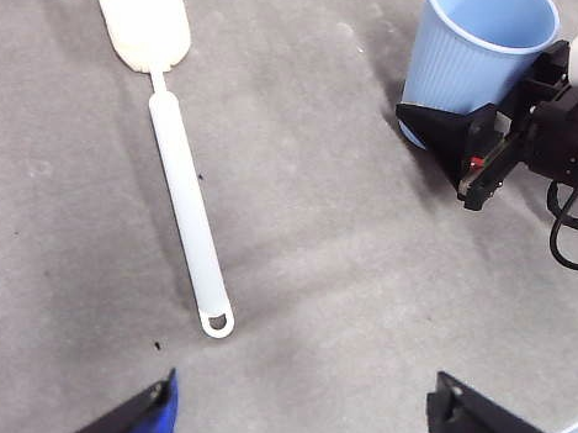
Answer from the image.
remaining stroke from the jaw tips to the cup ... 0.25m.
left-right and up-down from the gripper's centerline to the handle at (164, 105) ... Left 0.09m / up 0.05m.
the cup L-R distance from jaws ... Right 0.10m.
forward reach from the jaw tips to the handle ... 0.27m.
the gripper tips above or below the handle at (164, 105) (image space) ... Below.
